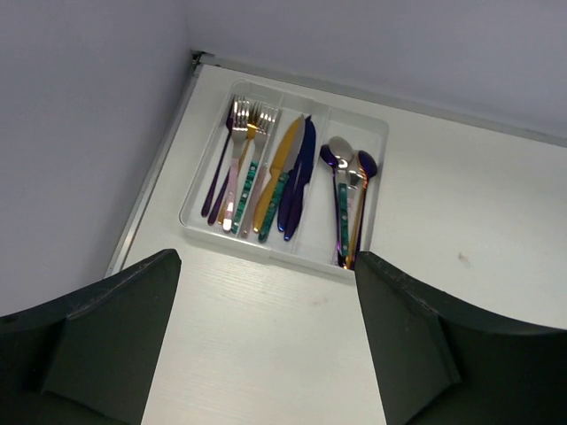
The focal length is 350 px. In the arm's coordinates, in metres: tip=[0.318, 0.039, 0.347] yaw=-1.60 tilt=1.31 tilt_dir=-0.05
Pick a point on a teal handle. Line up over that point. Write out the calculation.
Teal handle: at (284, 176)
Going straight down, the gripper lands at: (253, 334)
Offset right in the image: about 0.038 m
Offset up in the image: about 0.228 m
Image right, in the arm's axes = (cos(yaw), sin(yaw)) = (cos(-1.60), sin(-1.60)) = (-0.029, -1.000)
Image up, in the arm's axes = (-sin(yaw), cos(yaw)) = (1.000, -0.029)
Move = offset right * image right + offset up * image up = 0.038 * (-0.029, -1.000) + 0.228 * (1.000, -0.029) = (0.227, -0.045) m
Goal = tip + move = (0.318, 0.039) + (0.227, -0.045) = (0.545, -0.006) m
Length of the move = sqrt(0.227^2 + (-0.045)^2) = 0.231 m
Lined up before the move (within 0.02 m)? 0.231 >= 0.02, so no
